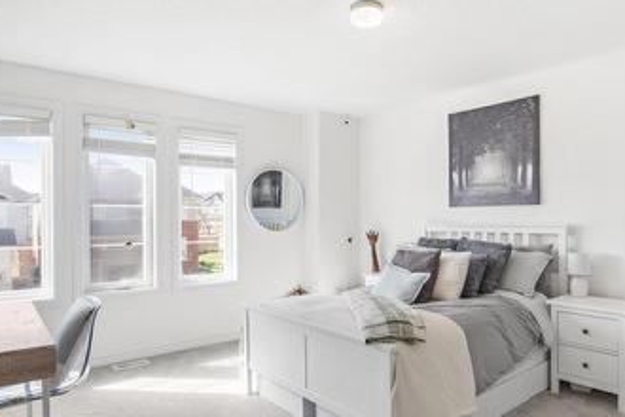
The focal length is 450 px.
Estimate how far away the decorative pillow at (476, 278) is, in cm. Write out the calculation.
Endpoints: (480, 254), (470, 297)
Physical size ≈ 33.7 cm
Size in the image = √((480 − 470)² + (297 − 254)²) = 44 px
Depth = focal length × physical size / size in the image = 450 × 33.7 / 44 = 344.7 cm
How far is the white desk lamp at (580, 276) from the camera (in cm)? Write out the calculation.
Endpoints: (578, 251), (579, 296)
Physical size ≈ 33.2 cm
Size in the image = √((579 − 578)² + (296 − 251)²) = 45 px
Depth = focal length × physical size / size in the image = 450 × 33.2 / 45 = 332.0 cm
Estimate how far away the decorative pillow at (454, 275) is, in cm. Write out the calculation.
Endpoints: (456, 251), (445, 300)
Physical size ≈ 38.3 cm
Size in the image = √((456 − 445)² + (300 − 251)²) = 50 px
Depth = focal length × physical size / size in the image = 450 × 38.3 / 50 = 344.7 cm
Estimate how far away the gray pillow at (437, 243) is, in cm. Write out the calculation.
Endpoints: (416, 242), (458, 245)
Physical size ≈ 37.4 cm
Size in the image = √((458 − 416)² + (245 − 242)²) = 42 px
Depth = focal length × physical size / size in the image = 450 × 37.4 / 42 = 400.7 cm
